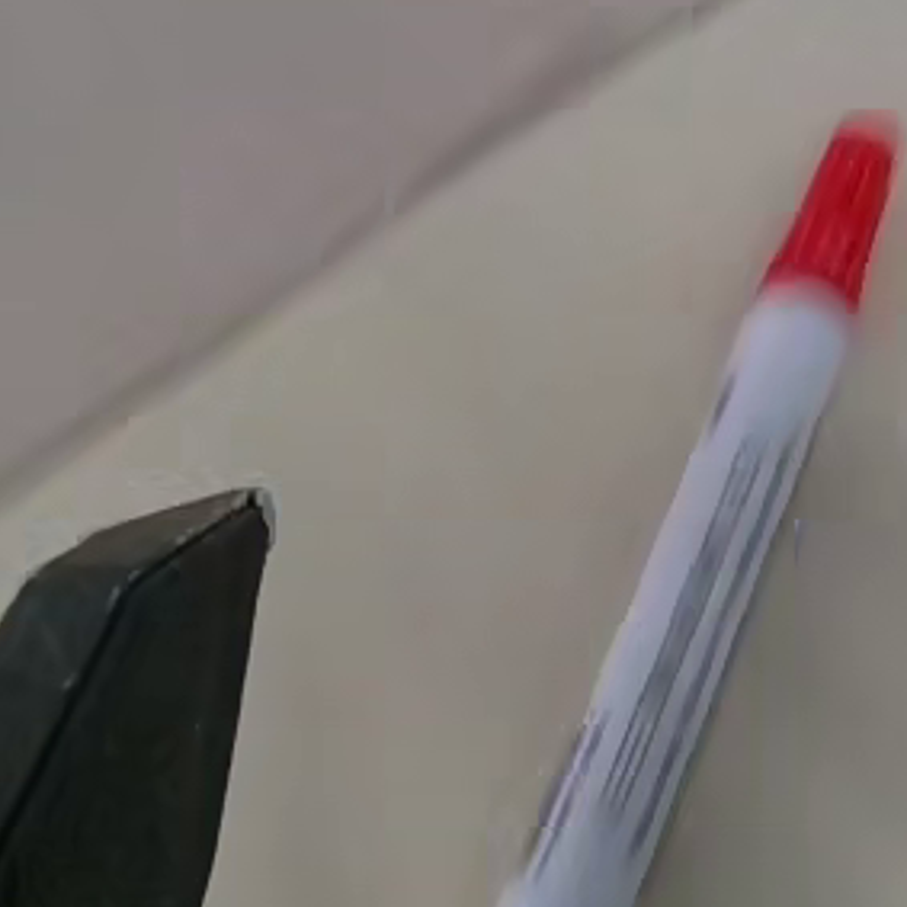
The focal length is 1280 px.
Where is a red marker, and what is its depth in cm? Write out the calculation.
Position in the image: (684, 597)
Edge pixels: (636, 588), (740, 630)
Span in the image = √((740 - 636)² + (630 - 588)²) = 112 px
Actual span ≈ 1.3 cm
Distance = focal length × actual span / span in the image = 1280 × 1.3 / 112 = 14.9 cm
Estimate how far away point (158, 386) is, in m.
0.186
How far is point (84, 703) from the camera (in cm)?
6.8
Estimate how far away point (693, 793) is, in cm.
14.3
